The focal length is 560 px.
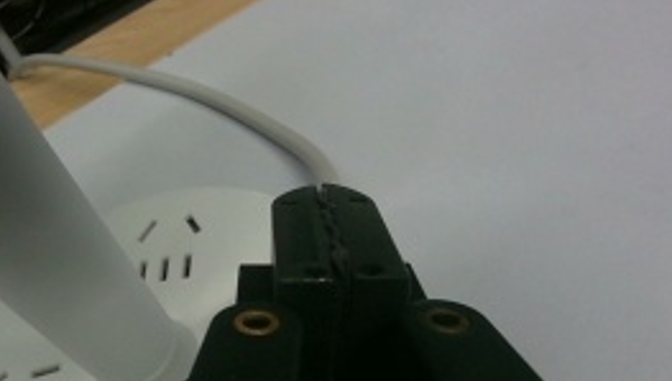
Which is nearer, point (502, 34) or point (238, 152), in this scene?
point (238, 152)

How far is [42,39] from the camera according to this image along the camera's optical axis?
1661 millimetres

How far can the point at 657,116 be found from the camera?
0.197m

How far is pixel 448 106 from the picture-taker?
0.214 metres

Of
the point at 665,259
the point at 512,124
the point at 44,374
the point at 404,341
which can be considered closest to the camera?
the point at 404,341

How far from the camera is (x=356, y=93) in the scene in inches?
8.93

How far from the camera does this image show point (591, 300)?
0.156 metres

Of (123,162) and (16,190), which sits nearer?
(16,190)

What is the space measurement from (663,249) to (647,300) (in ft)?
0.058

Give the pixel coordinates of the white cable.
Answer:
(205, 95)

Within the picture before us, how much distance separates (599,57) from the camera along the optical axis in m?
0.220

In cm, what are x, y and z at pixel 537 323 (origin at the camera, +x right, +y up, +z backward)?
(5.3, -3.5, -15.3)

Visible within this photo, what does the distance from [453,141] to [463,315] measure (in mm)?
132

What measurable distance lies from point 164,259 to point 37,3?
1876 millimetres

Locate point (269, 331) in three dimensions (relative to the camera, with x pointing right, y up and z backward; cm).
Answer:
(-0.8, -1.7, -6.7)

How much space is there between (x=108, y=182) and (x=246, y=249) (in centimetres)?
9.8

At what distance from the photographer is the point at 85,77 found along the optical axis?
0.278m

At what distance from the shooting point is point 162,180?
209 millimetres
